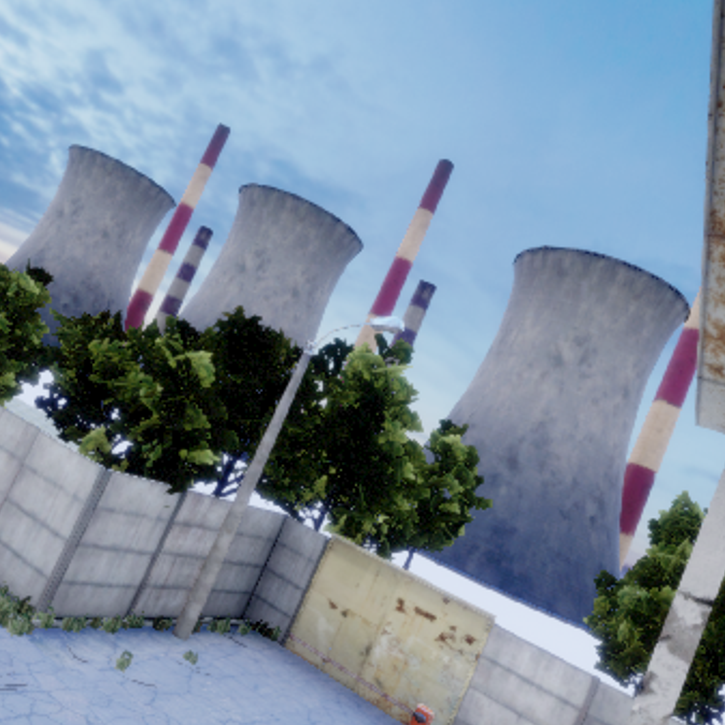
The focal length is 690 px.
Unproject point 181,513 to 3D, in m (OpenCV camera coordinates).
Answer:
(-5.03, 4.19, 18.59)

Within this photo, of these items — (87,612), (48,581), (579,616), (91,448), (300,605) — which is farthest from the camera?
(579,616)

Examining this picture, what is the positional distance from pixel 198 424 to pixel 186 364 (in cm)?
183

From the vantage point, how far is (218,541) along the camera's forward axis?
61.4 ft

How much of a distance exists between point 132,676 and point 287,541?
869 cm

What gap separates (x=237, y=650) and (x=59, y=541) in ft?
21.5

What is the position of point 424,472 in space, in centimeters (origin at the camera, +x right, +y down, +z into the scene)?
(325, 603, 3733)

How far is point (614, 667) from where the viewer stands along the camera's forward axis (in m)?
25.6

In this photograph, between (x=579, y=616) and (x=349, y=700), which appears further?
(x=579, y=616)

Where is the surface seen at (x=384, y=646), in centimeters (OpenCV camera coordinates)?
(59, 862, 2055)

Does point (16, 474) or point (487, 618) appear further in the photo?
point (487, 618)

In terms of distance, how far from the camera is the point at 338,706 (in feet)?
61.2

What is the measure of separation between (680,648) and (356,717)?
14.4 m

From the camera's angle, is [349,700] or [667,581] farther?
[667,581]

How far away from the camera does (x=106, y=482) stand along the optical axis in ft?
52.3

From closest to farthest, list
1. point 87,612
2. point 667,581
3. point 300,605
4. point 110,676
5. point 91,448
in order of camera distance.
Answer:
point 110,676, point 87,612, point 91,448, point 300,605, point 667,581

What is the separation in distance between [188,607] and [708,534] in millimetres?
15260

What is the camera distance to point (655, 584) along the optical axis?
25.8 m

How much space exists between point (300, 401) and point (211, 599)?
677 cm

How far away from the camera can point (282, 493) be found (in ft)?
74.3

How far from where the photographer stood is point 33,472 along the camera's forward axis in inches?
661

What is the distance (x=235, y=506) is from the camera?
61.9 feet

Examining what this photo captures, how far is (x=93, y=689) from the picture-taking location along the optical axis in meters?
13.3
